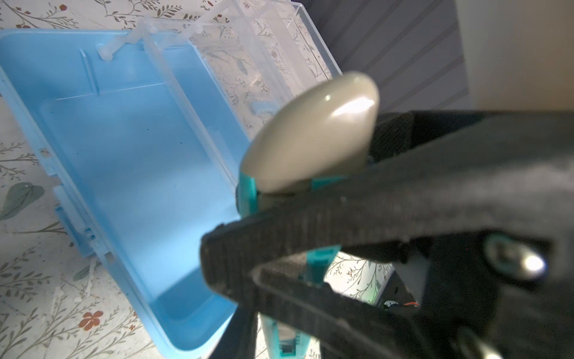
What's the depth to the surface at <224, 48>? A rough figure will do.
Somewhere near 35 cm.
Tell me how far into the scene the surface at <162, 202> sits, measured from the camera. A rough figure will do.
Roughly 23 cm from the viewpoint.
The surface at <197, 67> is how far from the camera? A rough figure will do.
That's 23 cm.
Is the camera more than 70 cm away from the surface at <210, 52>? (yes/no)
No
